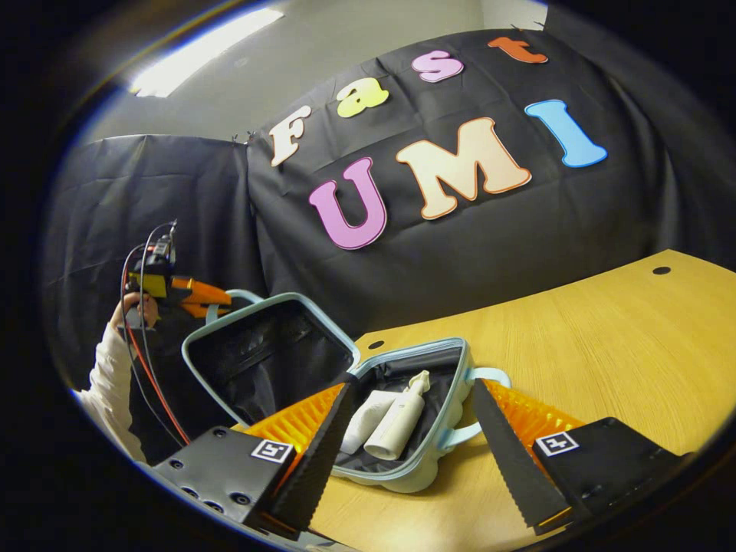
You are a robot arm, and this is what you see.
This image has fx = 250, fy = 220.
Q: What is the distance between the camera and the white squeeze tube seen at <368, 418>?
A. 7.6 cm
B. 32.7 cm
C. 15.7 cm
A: B
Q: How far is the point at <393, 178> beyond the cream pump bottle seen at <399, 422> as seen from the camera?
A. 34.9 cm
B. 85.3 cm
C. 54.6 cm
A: C
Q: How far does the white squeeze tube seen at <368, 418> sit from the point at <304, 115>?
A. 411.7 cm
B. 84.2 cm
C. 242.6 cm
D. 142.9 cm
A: D
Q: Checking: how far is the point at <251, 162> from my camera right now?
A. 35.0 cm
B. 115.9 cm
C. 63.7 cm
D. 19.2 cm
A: B
